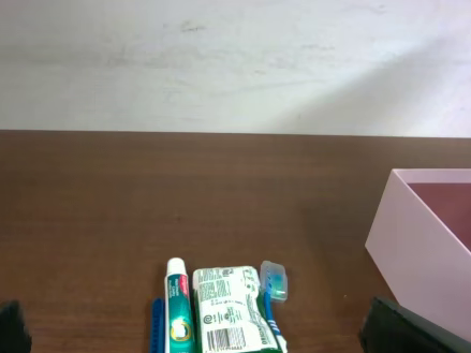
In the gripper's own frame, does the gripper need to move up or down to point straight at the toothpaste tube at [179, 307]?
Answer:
Down.
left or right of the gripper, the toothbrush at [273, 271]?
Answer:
Right.
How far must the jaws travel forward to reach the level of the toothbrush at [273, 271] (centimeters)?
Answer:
18.6cm.
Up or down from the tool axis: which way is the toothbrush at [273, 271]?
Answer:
Down.
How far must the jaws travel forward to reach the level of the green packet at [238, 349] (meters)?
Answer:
0.094m.
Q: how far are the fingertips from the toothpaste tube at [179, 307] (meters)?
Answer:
0.190m.
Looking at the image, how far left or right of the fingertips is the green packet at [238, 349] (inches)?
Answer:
Right 1.1in.
